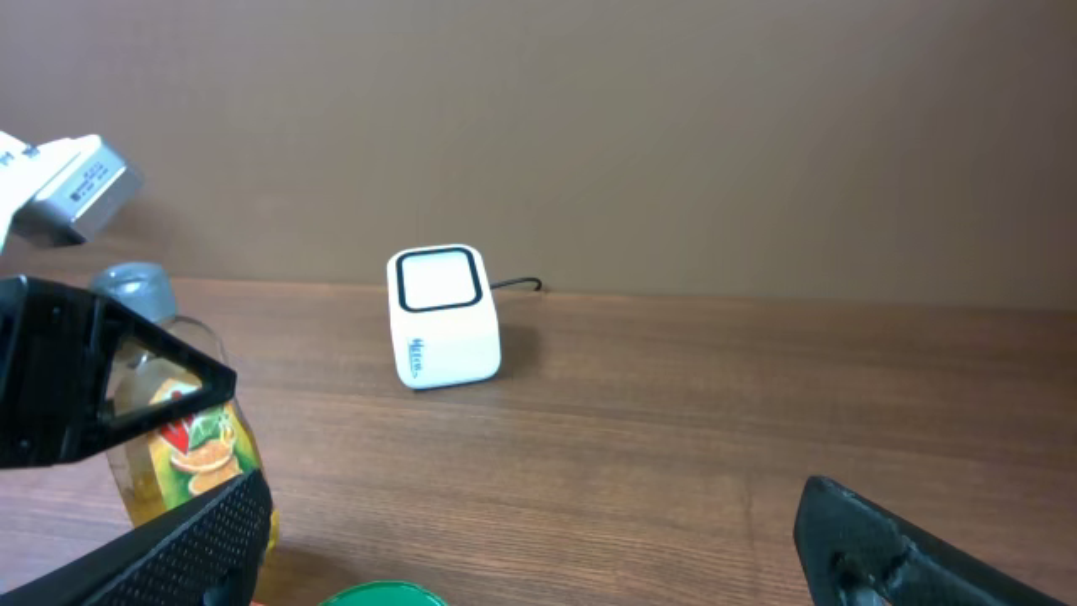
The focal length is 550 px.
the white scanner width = 8.7 centimeters
